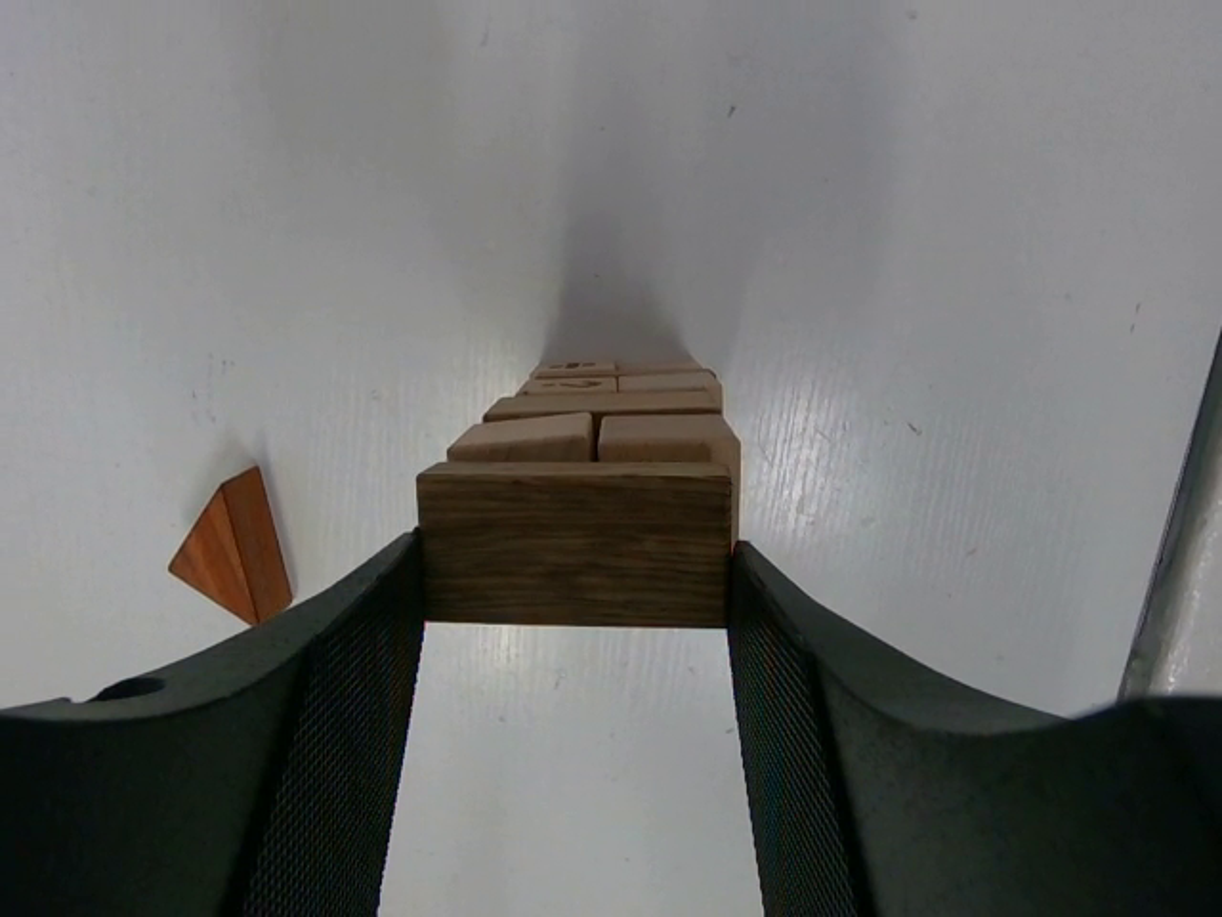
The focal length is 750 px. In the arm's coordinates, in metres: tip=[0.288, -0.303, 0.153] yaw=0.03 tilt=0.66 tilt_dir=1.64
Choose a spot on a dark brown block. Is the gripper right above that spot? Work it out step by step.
Dark brown block: pixel (573, 545)
Spot straight below the gripper: (578, 552)
Gap right in the picture ≈ -0.001 m
Gap up in the picture ≈ 0.005 m
Picture right, in the arm's axes = (cos(yaw), sin(yaw)) = (cos(0.03), sin(0.03)) = (1.000, 0.030)
Picture up, in the arm's axes = (-sin(yaw), cos(yaw)) = (-0.030, 1.000)
Move = gap right × picture right + gap up × picture up = -0.001 × (1.000, 0.030) + 0.005 × (-0.030, 1.000) = (-0.001, 0.005) m
Target = tip + move = (0.288, -0.303) + (-0.001, 0.005) = (0.287, -0.298) m
Length of the move = √((-0.001)² + 0.005²) = 0.005 m
Lined up (within 0.02 m)? 0.005 < 0.02, so yes
